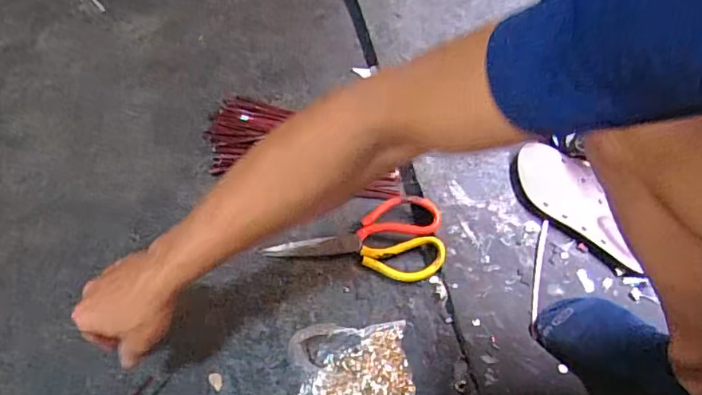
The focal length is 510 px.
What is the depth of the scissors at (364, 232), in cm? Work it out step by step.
Edge pixels: (268, 246), (430, 277)
True size across the view ≈ 22.3 cm
Apparent size = √((430 - 268)² + (277 - 246)²) = 165 px
Distance from the camera = focal length × true size / apparent size = 510 × 22.3 / 165 = 68.9 cm
